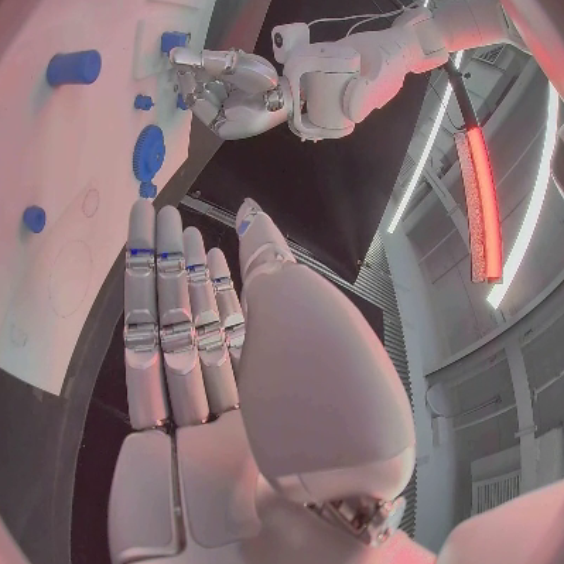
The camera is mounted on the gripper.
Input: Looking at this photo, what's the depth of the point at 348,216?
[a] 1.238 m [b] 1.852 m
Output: a
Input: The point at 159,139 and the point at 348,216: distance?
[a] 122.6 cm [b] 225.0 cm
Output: a
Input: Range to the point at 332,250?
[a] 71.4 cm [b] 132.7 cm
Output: b
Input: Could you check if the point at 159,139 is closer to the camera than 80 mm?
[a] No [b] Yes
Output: a
